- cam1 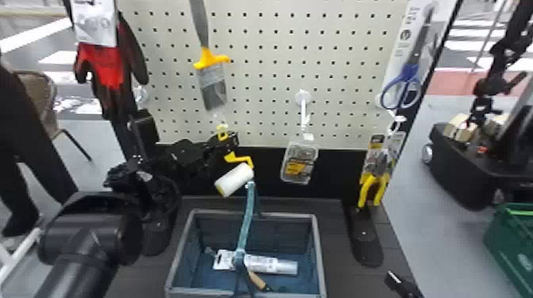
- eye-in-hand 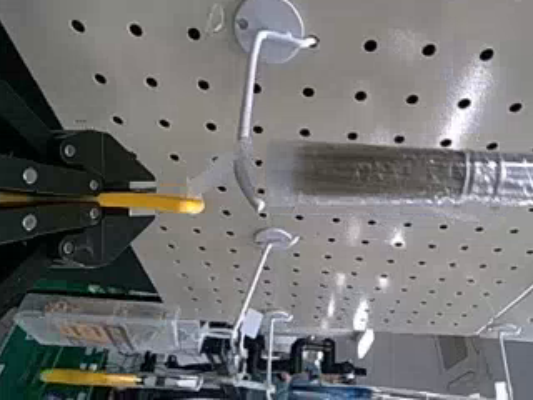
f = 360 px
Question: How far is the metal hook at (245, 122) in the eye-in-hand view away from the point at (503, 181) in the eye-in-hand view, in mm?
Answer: approximately 89 millimetres

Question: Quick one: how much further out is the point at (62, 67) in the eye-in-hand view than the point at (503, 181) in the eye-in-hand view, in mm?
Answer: approximately 104 millimetres

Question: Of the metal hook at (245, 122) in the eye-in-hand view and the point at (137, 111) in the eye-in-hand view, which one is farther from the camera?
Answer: the point at (137, 111) in the eye-in-hand view

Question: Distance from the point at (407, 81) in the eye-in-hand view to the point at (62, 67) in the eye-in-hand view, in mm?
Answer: approximately 187 millimetres

